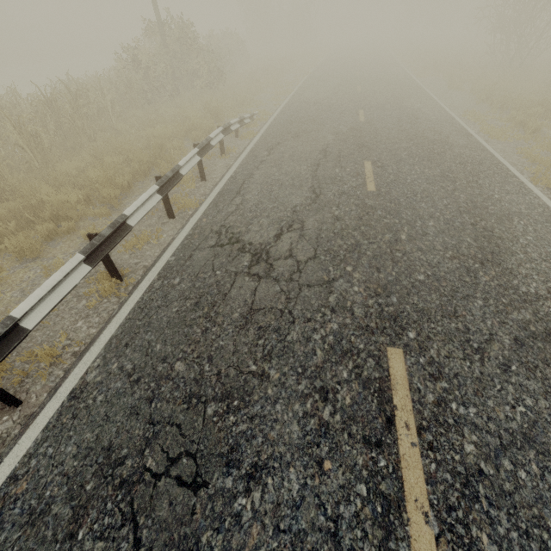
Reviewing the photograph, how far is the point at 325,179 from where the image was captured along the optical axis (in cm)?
670

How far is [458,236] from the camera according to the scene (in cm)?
481

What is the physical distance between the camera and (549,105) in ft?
34.4

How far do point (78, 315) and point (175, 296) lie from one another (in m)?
1.48

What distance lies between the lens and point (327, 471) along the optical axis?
7.75 feet

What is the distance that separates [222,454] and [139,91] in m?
16.4

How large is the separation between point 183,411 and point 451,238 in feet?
16.0

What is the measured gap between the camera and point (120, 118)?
11.7m

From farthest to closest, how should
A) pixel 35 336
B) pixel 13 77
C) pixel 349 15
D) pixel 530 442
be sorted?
pixel 349 15
pixel 13 77
pixel 35 336
pixel 530 442

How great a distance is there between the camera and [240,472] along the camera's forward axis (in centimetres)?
239

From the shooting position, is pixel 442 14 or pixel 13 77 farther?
pixel 442 14

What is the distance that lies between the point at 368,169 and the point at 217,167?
4279mm

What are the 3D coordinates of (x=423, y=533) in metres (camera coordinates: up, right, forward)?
(-1.92, 1.10, 2.05)

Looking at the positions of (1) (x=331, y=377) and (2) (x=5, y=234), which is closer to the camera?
(1) (x=331, y=377)

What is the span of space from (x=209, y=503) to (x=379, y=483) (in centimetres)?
140

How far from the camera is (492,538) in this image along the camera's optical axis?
79.7 inches

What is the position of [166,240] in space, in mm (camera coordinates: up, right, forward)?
(687, -2145, 5426)

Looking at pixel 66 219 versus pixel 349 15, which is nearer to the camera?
pixel 66 219

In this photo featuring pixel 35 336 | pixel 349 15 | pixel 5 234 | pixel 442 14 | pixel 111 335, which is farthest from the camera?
pixel 349 15

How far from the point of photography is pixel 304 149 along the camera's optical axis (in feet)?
27.5

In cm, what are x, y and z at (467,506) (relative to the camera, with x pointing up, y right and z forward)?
(-181, 151, 216)

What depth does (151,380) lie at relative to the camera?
3088mm
